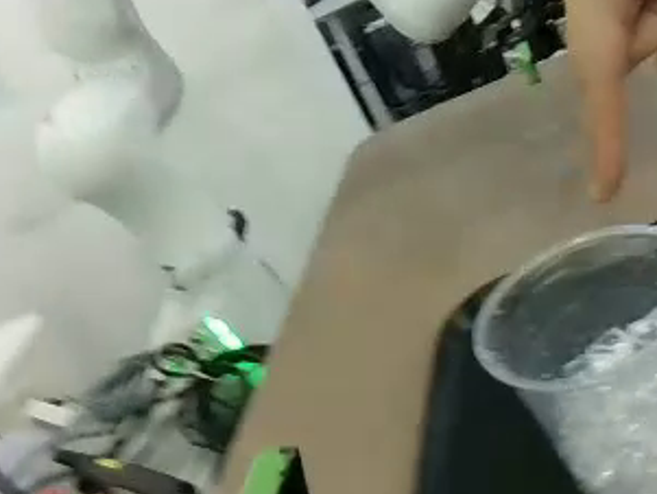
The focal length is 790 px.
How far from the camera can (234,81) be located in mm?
1853

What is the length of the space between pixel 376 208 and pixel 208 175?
1.247m

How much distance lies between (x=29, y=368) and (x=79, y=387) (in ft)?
0.661

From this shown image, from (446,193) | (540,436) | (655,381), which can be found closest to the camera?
(655,381)

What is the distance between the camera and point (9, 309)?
8.357 ft

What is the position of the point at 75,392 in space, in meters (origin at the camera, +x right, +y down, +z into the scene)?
(-0.917, 0.519, 2.675)

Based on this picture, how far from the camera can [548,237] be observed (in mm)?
604

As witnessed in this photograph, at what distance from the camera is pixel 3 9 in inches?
78.52

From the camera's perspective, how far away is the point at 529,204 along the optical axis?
66.1 centimetres

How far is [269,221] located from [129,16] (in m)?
1.231

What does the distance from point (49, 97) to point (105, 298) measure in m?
0.674

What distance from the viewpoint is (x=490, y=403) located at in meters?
0.486

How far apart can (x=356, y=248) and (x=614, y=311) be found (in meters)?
0.462

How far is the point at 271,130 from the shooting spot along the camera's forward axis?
190.2 centimetres

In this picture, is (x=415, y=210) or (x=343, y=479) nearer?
(x=343, y=479)

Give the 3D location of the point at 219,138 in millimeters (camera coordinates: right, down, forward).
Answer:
(-278, -267, 1934)

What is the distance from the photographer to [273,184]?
1.979 metres

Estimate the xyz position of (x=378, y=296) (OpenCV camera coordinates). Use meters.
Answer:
(0.043, 0.042, 0.668)

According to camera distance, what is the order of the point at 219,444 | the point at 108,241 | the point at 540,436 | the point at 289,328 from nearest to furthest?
1. the point at 540,436
2. the point at 289,328
3. the point at 219,444
4. the point at 108,241

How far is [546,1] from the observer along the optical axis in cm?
61.9

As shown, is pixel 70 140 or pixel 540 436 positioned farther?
pixel 70 140

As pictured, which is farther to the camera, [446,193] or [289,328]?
[446,193]

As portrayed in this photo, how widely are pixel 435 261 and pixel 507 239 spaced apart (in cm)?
6.7
